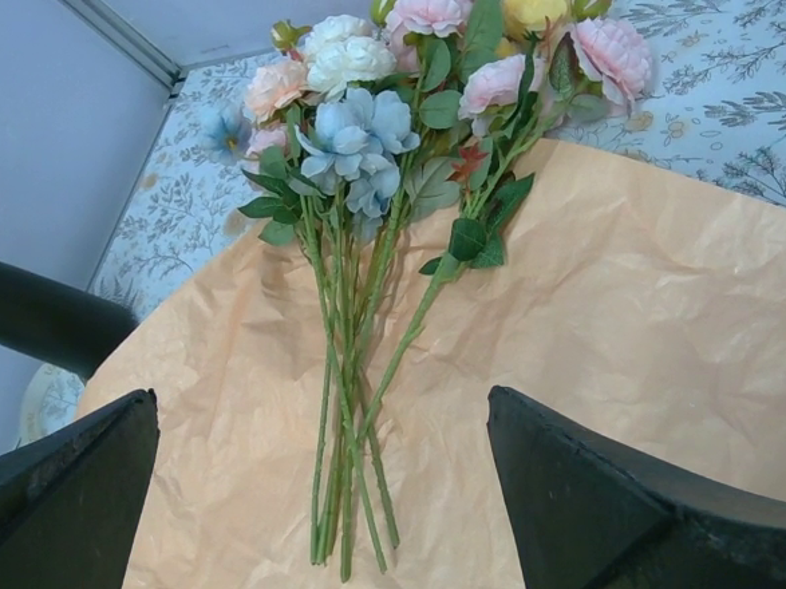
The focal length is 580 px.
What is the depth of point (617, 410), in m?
0.331
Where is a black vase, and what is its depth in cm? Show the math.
Position in the image: (6, 304)
Edges: (8, 347), (36, 274)
Size in the image = sqrt((36 - 8)**2 + (347 - 274)**2) = 78 px
Physical size ~ 8.2 cm
Distance = focal length * physical size / size in the image = 580 * 8.2 / 78 = 61.0 cm
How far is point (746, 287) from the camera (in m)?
0.308
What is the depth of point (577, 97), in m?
0.416
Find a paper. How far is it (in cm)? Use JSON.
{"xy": [680, 311], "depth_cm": 32.6}
